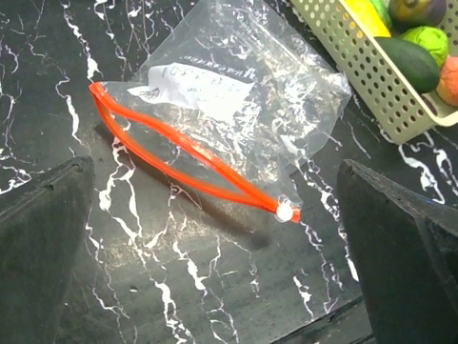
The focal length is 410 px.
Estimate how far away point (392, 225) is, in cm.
10.4
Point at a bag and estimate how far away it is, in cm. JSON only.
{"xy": [223, 112], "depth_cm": 37.9}
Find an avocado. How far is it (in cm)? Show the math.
Position in the image: (413, 60)
Edge pixels: (396, 38), (435, 88)
Apparent span = sqrt((435 - 396)**2 + (88 - 38)**2) = 63 px
Real span ~ 7.5 cm
Distance from the camera = focal length * real span / apparent span = 410 * 7.5 / 63 = 48.8 cm
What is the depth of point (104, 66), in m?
0.49
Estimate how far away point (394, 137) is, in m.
0.52
